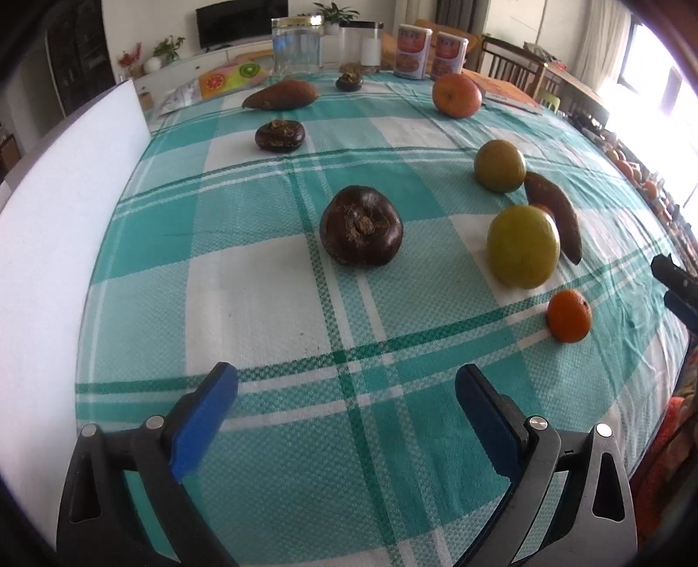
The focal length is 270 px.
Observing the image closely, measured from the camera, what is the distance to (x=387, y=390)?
117mm

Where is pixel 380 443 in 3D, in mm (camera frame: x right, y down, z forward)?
(15, 68, 104)

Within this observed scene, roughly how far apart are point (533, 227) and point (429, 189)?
9.4 cm

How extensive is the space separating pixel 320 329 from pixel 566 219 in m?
0.205

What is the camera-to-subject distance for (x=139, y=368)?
0.111 meters

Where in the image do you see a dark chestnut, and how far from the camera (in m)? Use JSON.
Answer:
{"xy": [361, 226], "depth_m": 0.137}

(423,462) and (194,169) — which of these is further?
(194,169)

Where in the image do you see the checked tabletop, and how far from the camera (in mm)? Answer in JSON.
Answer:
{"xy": [271, 305], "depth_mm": 137}

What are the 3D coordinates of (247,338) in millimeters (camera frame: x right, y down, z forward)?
(-49, 25, 126)

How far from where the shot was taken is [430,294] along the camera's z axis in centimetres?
14.5

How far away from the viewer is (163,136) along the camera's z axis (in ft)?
0.825

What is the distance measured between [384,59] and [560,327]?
1.861ft

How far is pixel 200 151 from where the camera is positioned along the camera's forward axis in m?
0.221

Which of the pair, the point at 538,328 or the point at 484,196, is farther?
the point at 484,196

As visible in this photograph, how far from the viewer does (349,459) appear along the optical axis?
0.100 m

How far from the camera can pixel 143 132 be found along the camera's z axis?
0.730 feet

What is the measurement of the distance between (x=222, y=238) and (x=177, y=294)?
1.82 inches

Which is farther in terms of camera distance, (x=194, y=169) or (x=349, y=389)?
(x=194, y=169)

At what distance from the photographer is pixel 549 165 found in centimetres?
26.3
